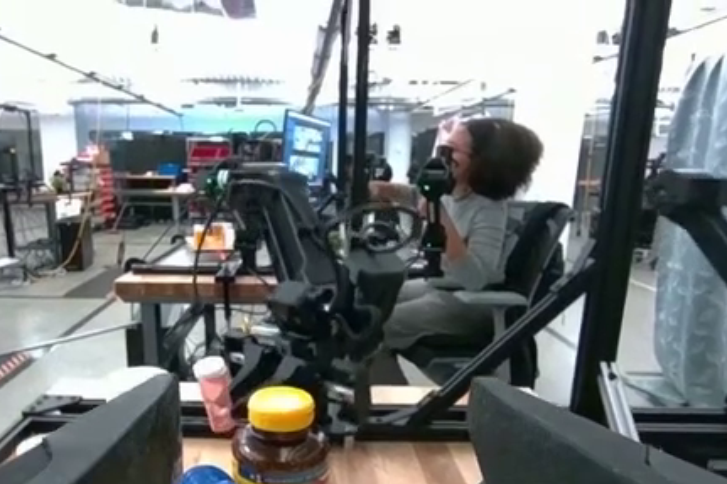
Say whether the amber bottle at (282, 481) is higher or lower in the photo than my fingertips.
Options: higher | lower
lower
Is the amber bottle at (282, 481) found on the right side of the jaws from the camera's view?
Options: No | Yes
No
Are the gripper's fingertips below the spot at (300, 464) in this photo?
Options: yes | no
no
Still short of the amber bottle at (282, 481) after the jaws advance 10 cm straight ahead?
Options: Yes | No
Yes
